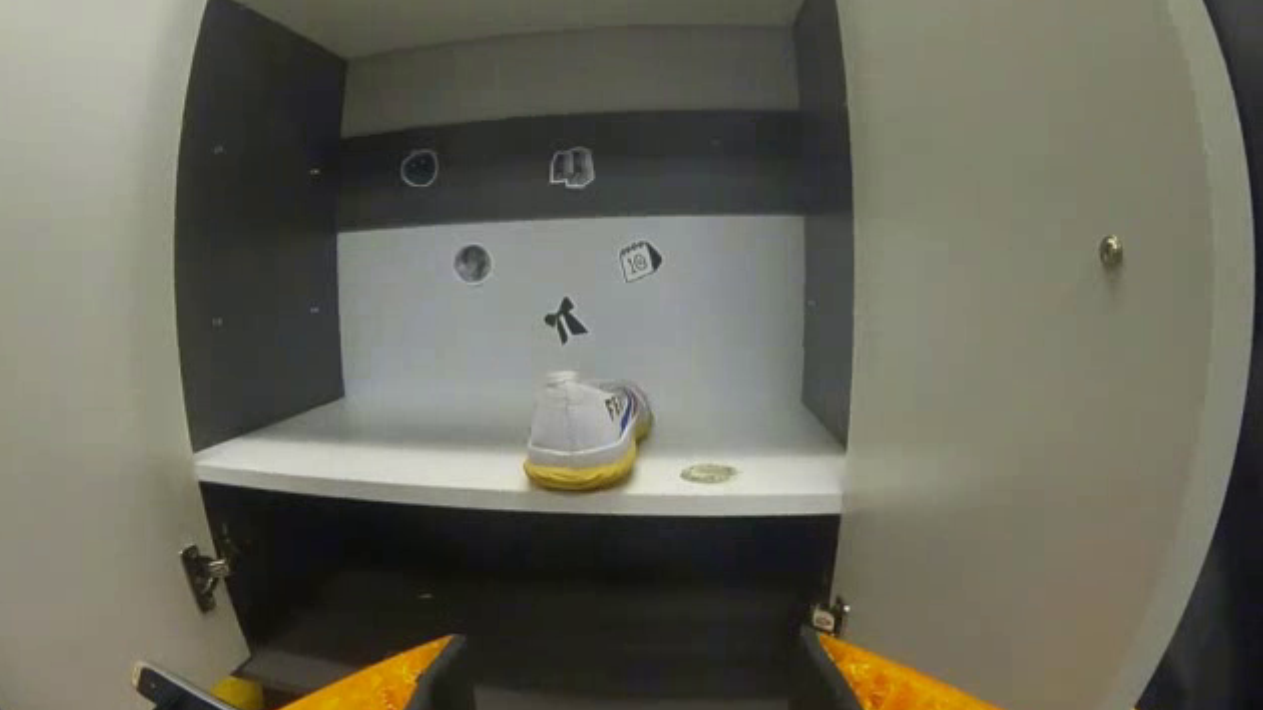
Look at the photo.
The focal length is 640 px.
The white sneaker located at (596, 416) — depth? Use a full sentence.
The estimated depth of the white sneaker located at (596, 416) from the camera is 37.1 cm.
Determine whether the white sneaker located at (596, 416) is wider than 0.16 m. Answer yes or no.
no
